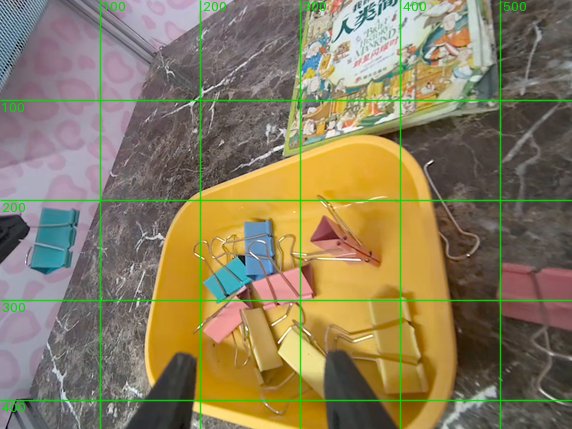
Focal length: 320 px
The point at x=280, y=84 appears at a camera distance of 388 millimeters.
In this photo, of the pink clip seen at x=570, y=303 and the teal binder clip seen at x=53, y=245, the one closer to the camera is the pink clip.
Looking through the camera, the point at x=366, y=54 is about 312 millimeters away.
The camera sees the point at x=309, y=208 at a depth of 295 millimeters.
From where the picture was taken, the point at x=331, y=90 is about 330 millimeters away.
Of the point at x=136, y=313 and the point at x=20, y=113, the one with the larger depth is the point at x=20, y=113.
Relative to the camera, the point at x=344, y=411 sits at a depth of 80 millimeters.
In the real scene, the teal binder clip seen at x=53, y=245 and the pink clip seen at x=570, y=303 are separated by 326 millimeters, point to point.
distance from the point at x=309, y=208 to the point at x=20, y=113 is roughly 625 millimeters
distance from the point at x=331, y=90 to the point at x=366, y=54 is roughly 44 millimeters
